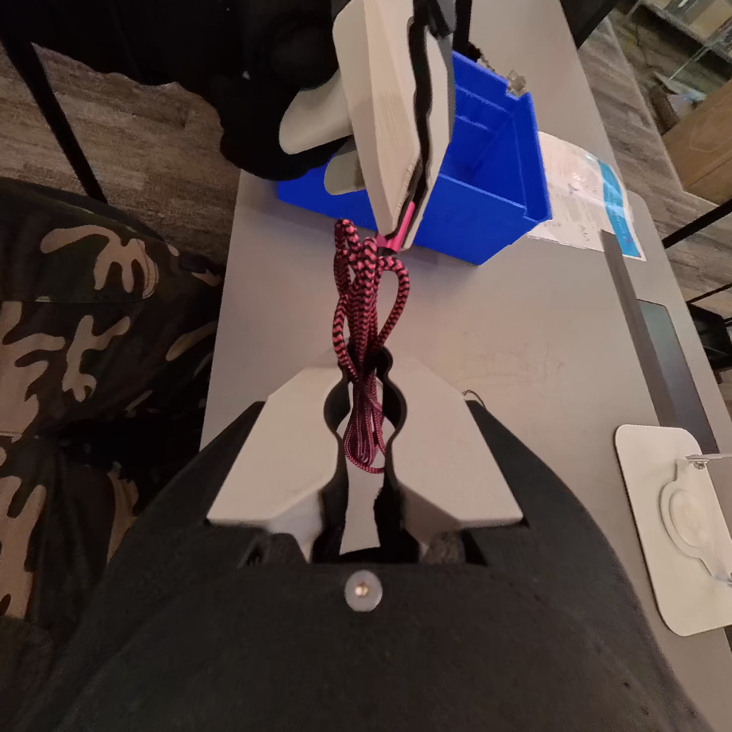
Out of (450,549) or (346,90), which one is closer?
(450,549)

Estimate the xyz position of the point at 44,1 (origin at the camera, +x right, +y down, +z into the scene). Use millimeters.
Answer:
(-164, -185, 165)

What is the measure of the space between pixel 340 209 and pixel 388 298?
0.363 ft

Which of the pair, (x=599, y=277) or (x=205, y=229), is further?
(x=205, y=229)

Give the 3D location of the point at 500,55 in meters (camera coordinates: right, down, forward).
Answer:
(0.282, -0.652, 0.679)

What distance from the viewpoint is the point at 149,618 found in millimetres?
49

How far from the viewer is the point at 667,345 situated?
0.51 meters

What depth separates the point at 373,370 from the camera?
127 mm

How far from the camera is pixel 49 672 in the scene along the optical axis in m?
0.22

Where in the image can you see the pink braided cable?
(359, 319)

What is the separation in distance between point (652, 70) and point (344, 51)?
16.623 ft

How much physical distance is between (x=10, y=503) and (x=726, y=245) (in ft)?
12.81

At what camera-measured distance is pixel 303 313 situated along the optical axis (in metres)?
0.32

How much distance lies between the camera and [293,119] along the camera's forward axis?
129 millimetres

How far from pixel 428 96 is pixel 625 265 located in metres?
0.60

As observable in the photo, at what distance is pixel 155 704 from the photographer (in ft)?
0.12

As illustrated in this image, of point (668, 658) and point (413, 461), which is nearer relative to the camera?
point (413, 461)

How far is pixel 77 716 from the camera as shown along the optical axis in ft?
0.12
